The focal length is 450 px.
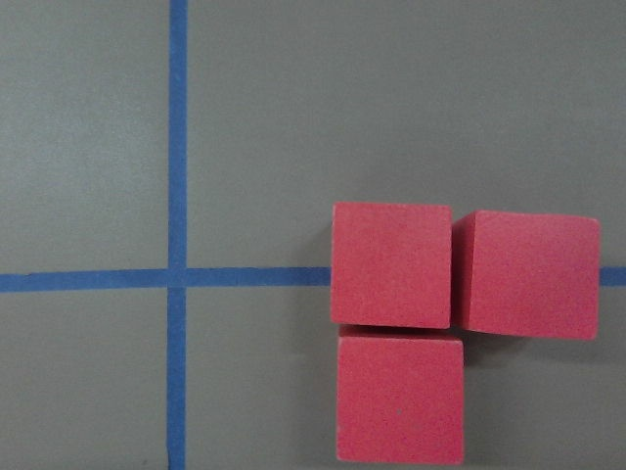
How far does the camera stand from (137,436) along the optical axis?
229 mm

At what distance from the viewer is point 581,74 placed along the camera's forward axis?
0.796ft

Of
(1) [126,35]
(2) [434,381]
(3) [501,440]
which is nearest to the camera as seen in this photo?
(2) [434,381]

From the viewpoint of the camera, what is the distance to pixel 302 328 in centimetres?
23.1

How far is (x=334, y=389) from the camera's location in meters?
0.229

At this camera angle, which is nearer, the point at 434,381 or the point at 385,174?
the point at 434,381

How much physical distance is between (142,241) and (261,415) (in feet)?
0.356

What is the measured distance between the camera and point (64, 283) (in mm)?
237

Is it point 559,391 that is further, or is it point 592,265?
point 559,391

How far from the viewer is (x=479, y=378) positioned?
23.0 cm

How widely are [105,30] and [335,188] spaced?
155 mm

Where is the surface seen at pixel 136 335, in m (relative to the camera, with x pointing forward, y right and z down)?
(0.233, -0.091, 0.050)

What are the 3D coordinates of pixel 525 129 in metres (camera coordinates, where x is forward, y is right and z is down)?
(0.240, 0.113, -0.057)

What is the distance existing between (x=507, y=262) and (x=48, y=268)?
0.736 feet

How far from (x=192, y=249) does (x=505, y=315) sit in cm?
15.3

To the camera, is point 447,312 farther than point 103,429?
No

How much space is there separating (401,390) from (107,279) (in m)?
0.157

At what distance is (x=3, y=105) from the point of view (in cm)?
24.7

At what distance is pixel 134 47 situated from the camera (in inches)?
9.75

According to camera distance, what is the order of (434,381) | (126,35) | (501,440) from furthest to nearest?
(126,35) → (501,440) → (434,381)

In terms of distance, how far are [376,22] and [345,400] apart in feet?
0.635

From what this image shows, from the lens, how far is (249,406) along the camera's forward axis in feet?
0.751

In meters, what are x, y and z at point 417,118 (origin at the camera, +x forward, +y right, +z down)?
(0.241, 0.055, -0.063)
